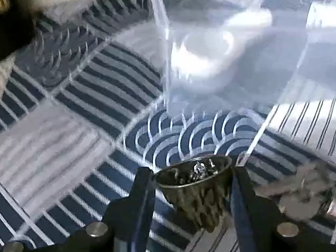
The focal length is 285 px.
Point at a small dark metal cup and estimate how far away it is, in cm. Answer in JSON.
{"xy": [196, 193], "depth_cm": 11.2}
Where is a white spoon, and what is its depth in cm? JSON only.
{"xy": [217, 46], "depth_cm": 15.1}
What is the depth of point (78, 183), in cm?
15.1
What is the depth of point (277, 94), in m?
0.198
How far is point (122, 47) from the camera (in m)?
0.233
